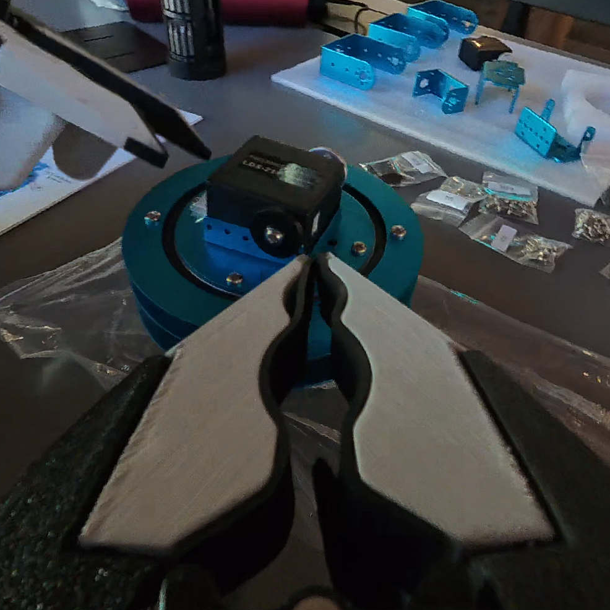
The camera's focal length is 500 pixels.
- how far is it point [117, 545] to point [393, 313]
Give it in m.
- Around 0.067 meters, point to point.
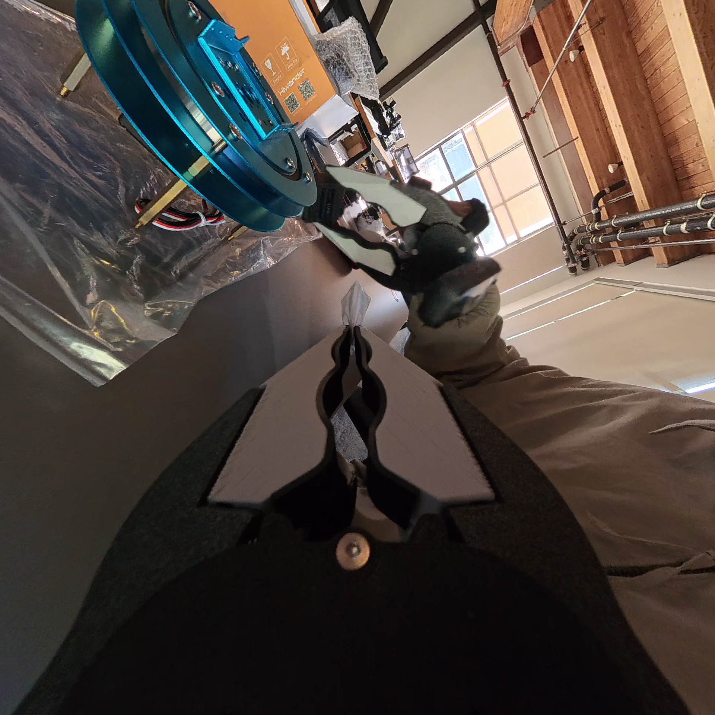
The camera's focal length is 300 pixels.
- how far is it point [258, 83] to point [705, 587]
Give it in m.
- Around 0.402 meters, point to point.
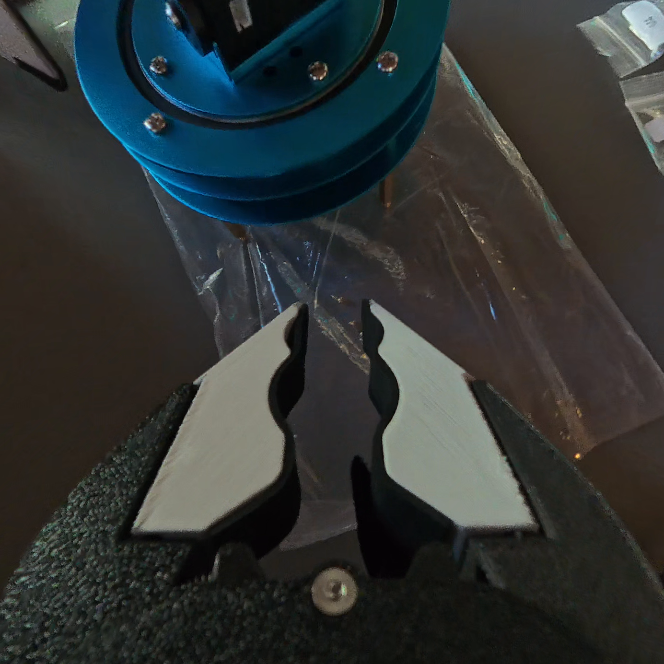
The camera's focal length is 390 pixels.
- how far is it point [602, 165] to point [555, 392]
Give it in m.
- Around 0.106 meters, point to point.
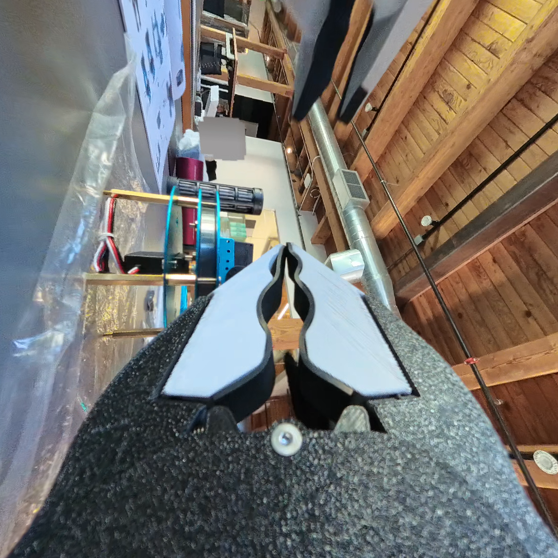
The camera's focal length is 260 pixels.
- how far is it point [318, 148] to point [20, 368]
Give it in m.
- Around 5.251 meters, point to point.
